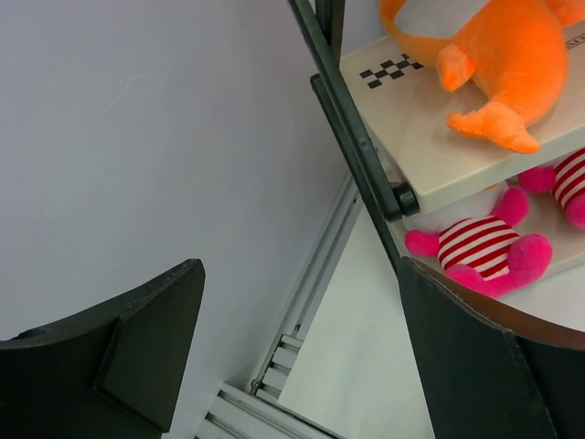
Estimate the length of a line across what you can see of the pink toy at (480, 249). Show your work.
True size ≈ 8.7 cm
Edge pixels: (465, 217), (502, 295)
Size in pixels = √((502 − 465)² + (295 − 217)²) = 86 px
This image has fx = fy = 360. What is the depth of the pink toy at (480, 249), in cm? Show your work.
Distance = focal length × true size ÷ size in pixels = 360 × 8.7 ÷ 86 = 36.4 cm
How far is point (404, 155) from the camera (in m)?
0.290
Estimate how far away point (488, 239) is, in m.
0.367
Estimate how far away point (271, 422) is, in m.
0.428
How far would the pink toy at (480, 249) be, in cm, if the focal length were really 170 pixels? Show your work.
Distance = focal length × true size ÷ size in pixels = 170 × 8.7 ÷ 86 = 17.2 cm
